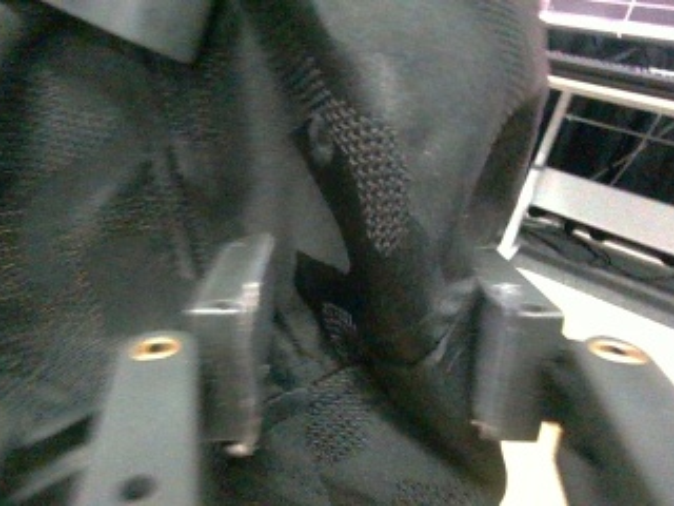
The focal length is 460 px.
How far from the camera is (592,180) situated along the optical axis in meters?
1.735

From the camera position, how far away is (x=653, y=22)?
4.776ft

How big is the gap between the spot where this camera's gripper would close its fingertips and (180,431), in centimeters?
6.1

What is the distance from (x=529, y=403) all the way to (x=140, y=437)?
0.066m

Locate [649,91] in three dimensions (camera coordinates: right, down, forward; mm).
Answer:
(690, -357, 1046)

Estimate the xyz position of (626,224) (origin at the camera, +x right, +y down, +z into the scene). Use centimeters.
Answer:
(101.2, -10.0, 165.5)

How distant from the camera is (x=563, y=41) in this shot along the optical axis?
1555 mm

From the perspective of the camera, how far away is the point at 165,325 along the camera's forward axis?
122 millimetres

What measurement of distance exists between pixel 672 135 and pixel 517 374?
1.910 m

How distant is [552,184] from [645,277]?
0.667 m

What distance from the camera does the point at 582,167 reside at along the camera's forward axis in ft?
5.733

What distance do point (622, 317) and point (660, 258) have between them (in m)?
1.820

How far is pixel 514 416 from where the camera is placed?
0.086m

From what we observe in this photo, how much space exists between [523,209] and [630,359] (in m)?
1.859

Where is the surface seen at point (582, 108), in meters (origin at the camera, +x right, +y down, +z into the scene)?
(0.860, -0.507, 1.651)

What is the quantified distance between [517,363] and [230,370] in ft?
0.167

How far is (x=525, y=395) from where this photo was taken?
8.4 centimetres

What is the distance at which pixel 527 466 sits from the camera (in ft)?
1.116

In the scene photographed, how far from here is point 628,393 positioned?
0.067 meters
